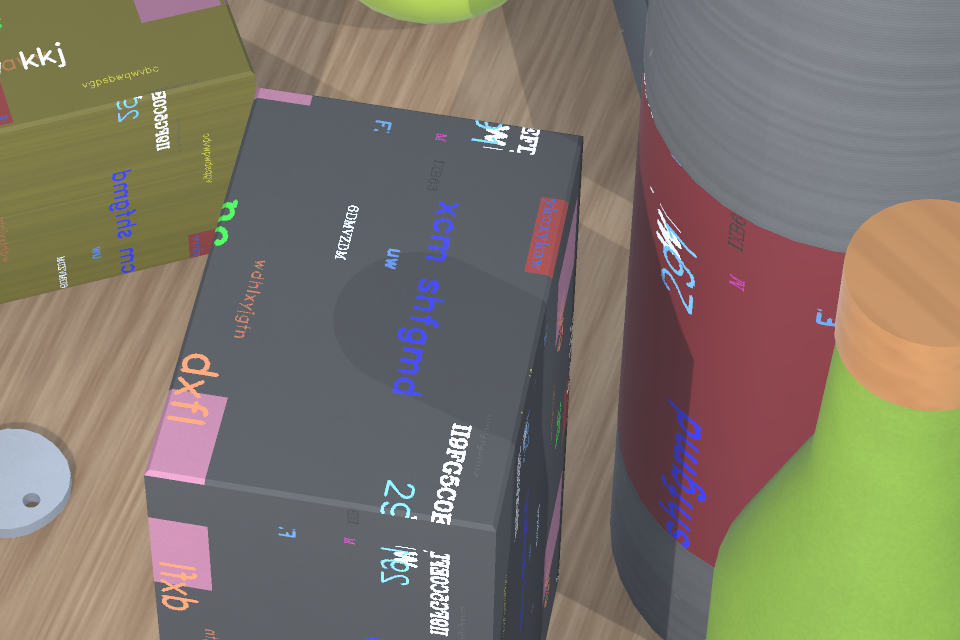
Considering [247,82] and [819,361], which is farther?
[247,82]

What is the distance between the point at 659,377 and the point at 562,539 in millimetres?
91

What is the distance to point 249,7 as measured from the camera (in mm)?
946

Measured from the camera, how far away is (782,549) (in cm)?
65.3

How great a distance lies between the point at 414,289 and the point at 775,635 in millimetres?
96

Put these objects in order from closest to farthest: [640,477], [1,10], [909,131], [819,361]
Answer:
1. [909,131]
2. [819,361]
3. [640,477]
4. [1,10]

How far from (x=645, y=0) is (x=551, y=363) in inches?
7.66

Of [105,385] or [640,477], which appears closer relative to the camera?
[640,477]

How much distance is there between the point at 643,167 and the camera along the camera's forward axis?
73.9 cm

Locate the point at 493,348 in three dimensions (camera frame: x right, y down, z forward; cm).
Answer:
(0.2, 0.5, 69.0)

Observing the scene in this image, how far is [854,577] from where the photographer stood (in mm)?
643

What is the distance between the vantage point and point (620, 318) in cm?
88.8

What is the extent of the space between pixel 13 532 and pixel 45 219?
74 millimetres

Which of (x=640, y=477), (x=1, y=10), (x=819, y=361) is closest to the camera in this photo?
(x=819, y=361)

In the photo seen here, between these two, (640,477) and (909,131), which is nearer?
(909,131)

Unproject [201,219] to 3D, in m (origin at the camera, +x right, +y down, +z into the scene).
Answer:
(-0.065, -0.023, 0.886)

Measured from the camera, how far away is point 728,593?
0.670 metres

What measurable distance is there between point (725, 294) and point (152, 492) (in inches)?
4.83

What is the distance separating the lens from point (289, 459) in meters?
0.674

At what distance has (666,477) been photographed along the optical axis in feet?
2.590

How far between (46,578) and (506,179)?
0.600 ft

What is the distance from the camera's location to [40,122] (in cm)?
84.2

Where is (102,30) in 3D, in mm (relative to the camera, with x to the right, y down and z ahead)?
(-85, -65, 859)
